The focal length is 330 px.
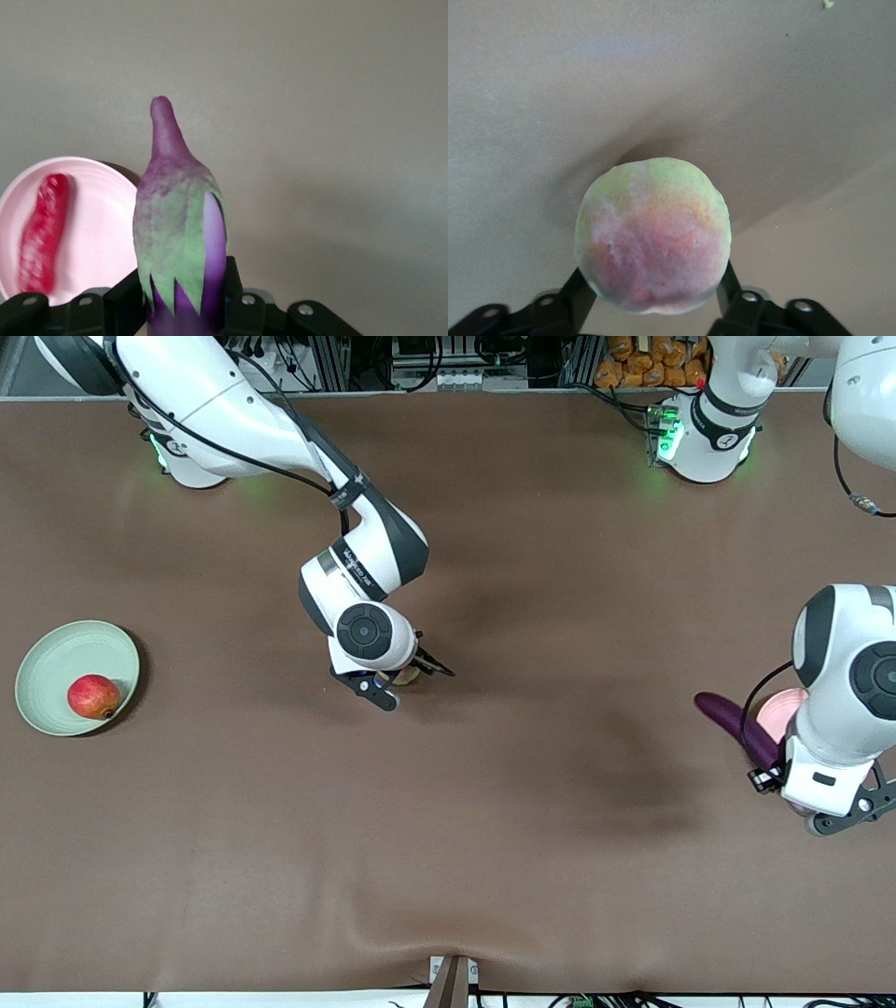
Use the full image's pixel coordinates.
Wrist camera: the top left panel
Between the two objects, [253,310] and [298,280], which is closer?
[253,310]

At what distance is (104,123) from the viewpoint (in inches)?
13.76

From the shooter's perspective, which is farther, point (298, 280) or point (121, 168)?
point (121, 168)

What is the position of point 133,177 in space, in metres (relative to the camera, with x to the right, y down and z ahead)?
(-0.098, 0.011, 0.348)

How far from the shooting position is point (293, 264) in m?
0.328

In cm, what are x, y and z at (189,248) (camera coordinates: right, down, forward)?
(-1.2, 2.8, 11.2)

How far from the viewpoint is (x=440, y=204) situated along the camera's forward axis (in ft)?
1.010

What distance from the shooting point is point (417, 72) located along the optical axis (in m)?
0.306

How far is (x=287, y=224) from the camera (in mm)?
327

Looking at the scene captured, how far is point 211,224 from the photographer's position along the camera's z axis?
116mm

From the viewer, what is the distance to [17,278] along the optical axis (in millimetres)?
352

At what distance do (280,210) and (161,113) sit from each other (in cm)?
21.7

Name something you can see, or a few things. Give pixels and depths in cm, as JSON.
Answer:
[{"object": "chili pepper", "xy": [43, 233], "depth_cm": 32.3}]

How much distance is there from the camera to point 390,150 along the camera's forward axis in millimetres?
312

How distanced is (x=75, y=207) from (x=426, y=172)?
355 millimetres

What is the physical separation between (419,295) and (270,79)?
249mm

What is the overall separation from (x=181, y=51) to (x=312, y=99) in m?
0.141

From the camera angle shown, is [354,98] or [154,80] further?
[154,80]
